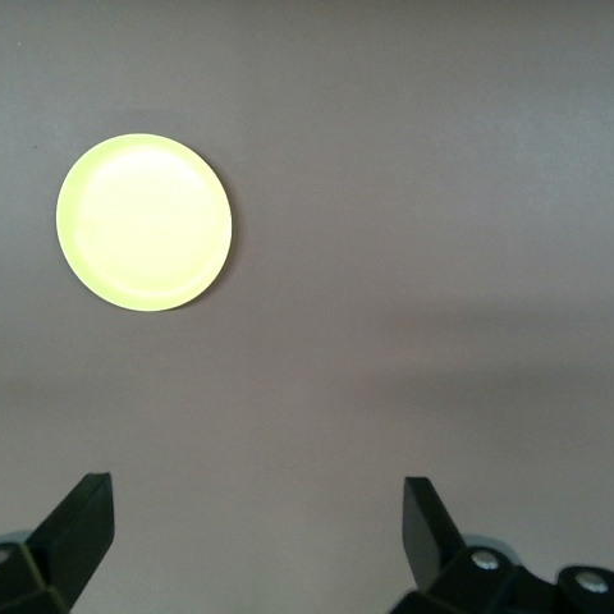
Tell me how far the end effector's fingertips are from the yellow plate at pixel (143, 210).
About 42.6cm straight-line.

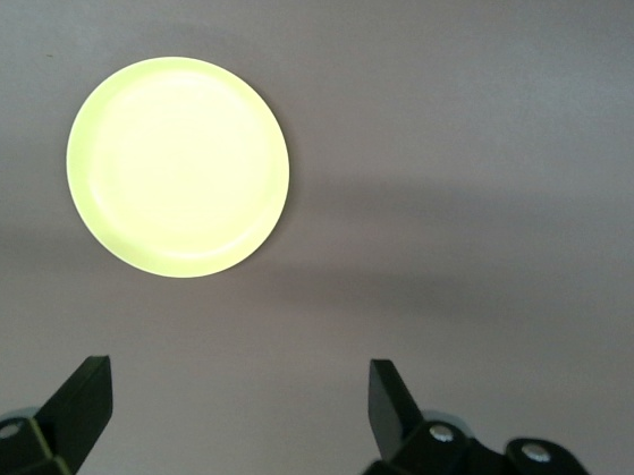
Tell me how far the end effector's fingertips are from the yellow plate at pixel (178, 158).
About 24.2cm straight-line.

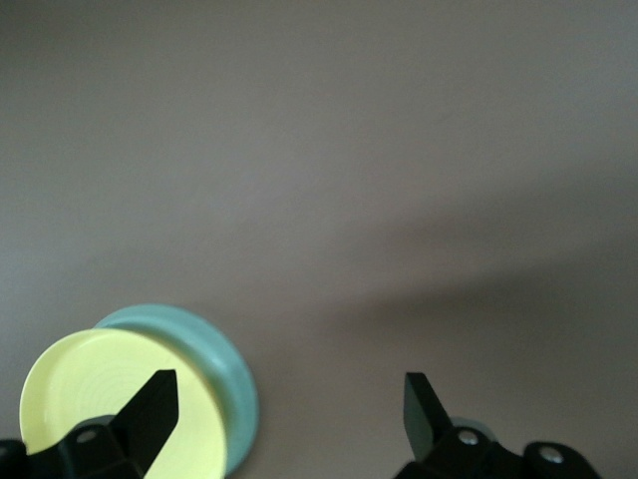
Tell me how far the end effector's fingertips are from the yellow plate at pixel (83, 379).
About 24.8cm straight-line.

